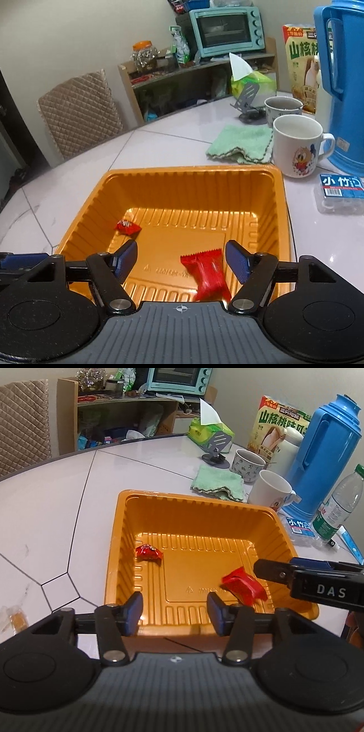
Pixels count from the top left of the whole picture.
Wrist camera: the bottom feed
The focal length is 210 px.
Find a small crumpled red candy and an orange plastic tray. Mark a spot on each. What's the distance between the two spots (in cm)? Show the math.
Small crumpled red candy: pixel (149, 552), depth ≈ 29.7 cm
Orange plastic tray: pixel (125, 525), depth ≈ 27.0 cm
Offset in the image plane ≈ 4.7 cm
Depth offset = 29.7 - 27.0 = 2.7 cm
Distance = sqrt(offset in the image plane^2 + depth offset^2) = sqrt(4.7^2 + 2.7^2) = 5.4 cm
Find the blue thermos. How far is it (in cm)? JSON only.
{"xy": [324, 457], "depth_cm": 35.4}
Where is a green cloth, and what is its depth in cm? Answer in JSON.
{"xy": [219, 483], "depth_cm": 44.8}
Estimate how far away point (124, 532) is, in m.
0.26
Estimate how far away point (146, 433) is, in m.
1.16
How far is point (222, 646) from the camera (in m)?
0.24
